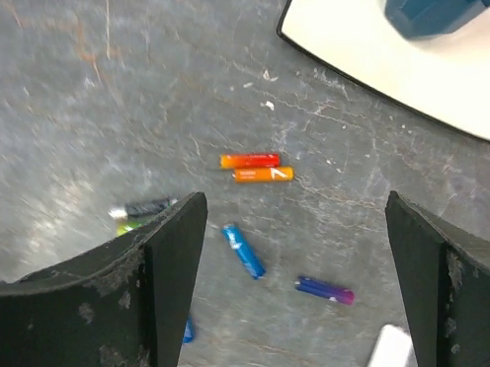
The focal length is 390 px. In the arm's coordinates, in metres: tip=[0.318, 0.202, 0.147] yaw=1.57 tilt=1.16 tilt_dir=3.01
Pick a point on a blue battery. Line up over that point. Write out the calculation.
Blue battery: at (230, 230)
Spot straight below the gripper: (240, 227)
Offset right in the image ≈ -0.007 m
Offset up in the image ≈ -0.003 m
Image right, in the arm's axes = (cos(yaw), sin(yaw)) = (cos(1.57), sin(1.57)) = (0.001, 1.000)
Image up, in the arm's axes = (-sin(yaw), cos(yaw)) = (-1.000, 0.001)
Move = offset right × image right + offset up × image up = -0.007 × (0.001, 1.000) + (-0.003) × (-1.000, 0.001) = (0.003, -0.007) m
New position = tip + move = (0.318, 0.202) + (0.003, -0.007) = (0.321, 0.195) m
Length of the move = √(0.003² + (-0.007)²) = 0.008 m
Lined up before moving (within 0.02 m)? 0.008 < 0.02, so yes
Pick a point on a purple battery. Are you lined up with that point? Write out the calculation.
Purple battery: at (305, 284)
Spot straight below the gripper: (240, 227)
Offset right in the image ≈ 0.046 m
Offset up in the image ≈ -0.040 m
Image right, in the arm's axes = (cos(yaw), sin(yaw)) = (cos(1.57), sin(1.57)) = (0.001, 1.000)
Image up, in the arm's axes = (-sin(yaw), cos(yaw)) = (-1.000, 0.001)
Move = offset right × image right + offset up × image up = 0.046 × (0.001, 1.000) + (-0.040) × (-1.000, 0.001) = (0.040, 0.046) m
New position = tip + move = (0.318, 0.202) + (0.040, 0.046) = (0.358, 0.248) m
Length of the move = √(0.040² + 0.046²) = 0.061 m
Lined up (within 0.02 m)? 0.061 ≥ 0.02, so no
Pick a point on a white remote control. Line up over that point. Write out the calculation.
White remote control: at (393, 346)
Spot straight below the gripper: (240, 227)
Offset right in the image ≈ 0.115 m
Offset up in the image ≈ -0.087 m
Image right, in the arm's axes = (cos(yaw), sin(yaw)) = (cos(1.57), sin(1.57)) = (0.001, 1.000)
Image up, in the arm's axes = (-sin(yaw), cos(yaw)) = (-1.000, 0.001)
Move = offset right × image right + offset up × image up = 0.115 × (0.001, 1.000) + (-0.087) × (-1.000, 0.001) = (0.087, 0.115) m
New position = tip + move = (0.318, 0.202) + (0.087, 0.115) = (0.405, 0.317) m
Length of the move = √(0.087² + 0.115²) = 0.144 m
Lined up before moving (within 0.02 m)? 0.144 ≥ 0.02, so no
